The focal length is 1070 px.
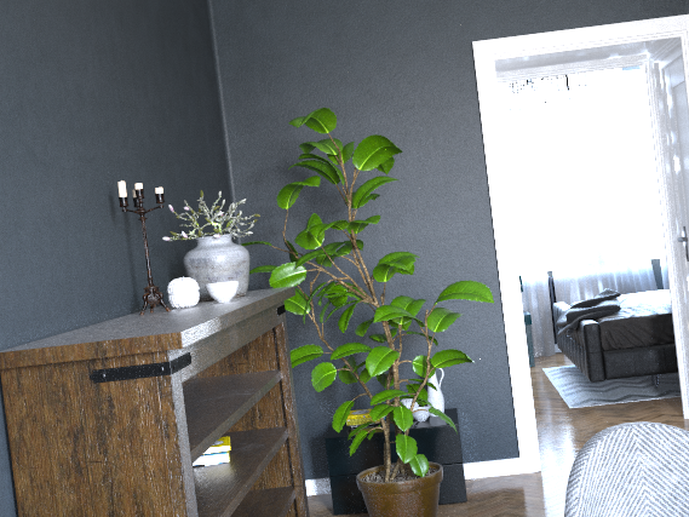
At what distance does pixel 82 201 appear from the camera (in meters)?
3.35

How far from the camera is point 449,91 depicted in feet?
18.5

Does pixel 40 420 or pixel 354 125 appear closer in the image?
pixel 40 420

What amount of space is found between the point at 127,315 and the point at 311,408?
7.61 ft

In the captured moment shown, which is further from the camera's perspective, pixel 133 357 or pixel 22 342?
pixel 22 342

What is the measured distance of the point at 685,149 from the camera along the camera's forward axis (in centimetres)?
607

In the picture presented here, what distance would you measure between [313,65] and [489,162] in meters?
1.06

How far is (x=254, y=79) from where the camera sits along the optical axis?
18.7 ft

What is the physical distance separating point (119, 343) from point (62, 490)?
388 mm

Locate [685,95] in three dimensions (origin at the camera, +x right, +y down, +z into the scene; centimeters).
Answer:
(190, -91, 593)

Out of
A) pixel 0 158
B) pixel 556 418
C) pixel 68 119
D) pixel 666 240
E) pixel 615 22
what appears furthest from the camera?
pixel 556 418

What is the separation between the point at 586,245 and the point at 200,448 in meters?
7.68

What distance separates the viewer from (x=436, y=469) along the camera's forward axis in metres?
4.69

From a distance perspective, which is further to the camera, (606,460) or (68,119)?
(68,119)

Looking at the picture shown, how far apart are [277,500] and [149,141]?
4.85 ft

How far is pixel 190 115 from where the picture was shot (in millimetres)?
5005

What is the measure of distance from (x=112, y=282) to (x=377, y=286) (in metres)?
2.34

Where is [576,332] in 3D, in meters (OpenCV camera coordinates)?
(1.68, 0.53, 7.71)

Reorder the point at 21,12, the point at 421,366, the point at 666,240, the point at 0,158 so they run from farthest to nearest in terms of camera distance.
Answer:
the point at 666,240 → the point at 421,366 → the point at 21,12 → the point at 0,158

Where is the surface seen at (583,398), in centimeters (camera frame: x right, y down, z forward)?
(170, 100, 758)

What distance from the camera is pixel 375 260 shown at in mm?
5686

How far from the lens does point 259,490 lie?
4.33 metres

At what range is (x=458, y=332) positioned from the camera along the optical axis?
5.66m
